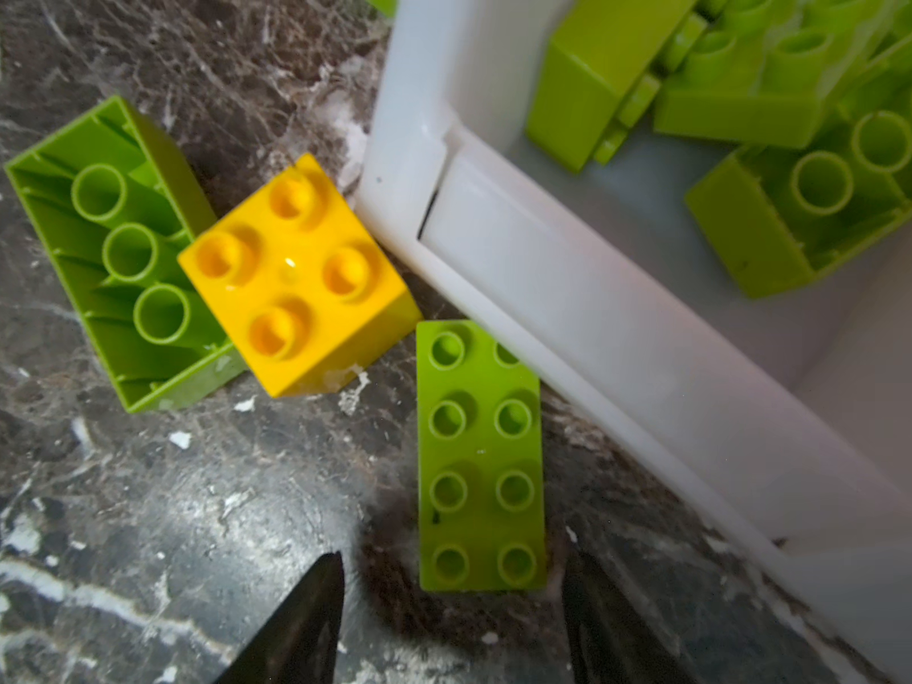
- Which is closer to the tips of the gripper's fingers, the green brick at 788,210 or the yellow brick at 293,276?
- The yellow brick.
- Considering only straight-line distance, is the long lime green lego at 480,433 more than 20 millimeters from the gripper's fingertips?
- Yes.
